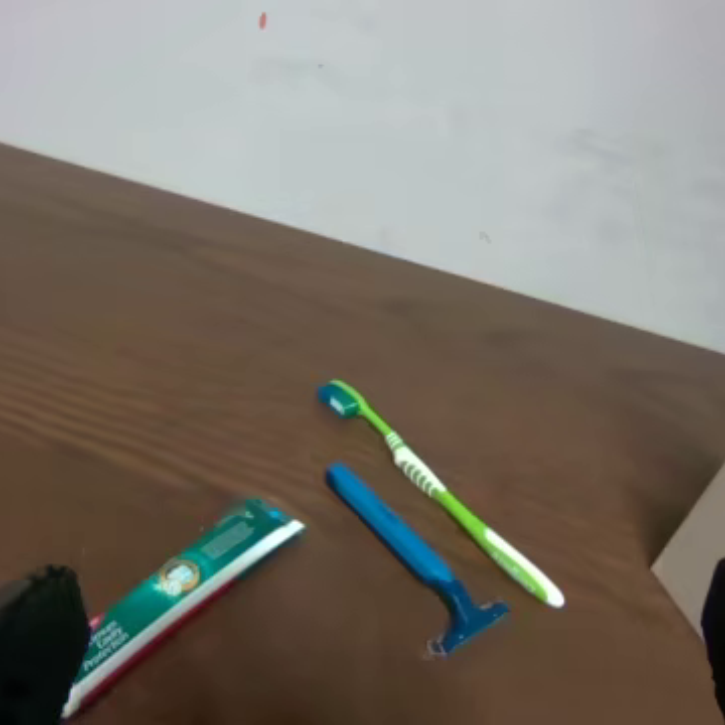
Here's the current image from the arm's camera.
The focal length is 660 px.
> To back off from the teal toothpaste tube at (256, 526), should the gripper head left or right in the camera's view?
right
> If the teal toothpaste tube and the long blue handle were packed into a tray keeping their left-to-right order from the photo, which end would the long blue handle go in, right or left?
right
